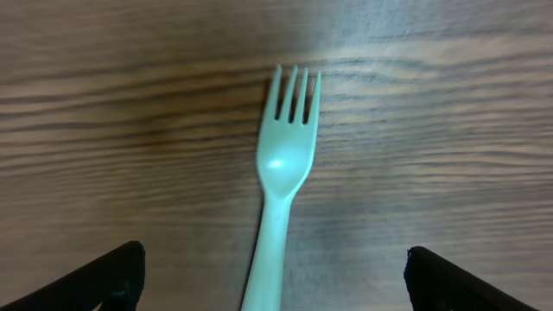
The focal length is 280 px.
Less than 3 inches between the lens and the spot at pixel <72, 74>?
No.
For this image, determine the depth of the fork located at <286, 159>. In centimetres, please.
12.4 centimetres.
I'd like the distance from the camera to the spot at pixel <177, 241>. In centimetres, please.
14.4 centimetres.
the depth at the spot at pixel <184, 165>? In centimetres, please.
13.3 centimetres.
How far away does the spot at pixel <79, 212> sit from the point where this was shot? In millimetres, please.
141 millimetres.
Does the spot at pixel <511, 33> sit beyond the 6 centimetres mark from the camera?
Yes.
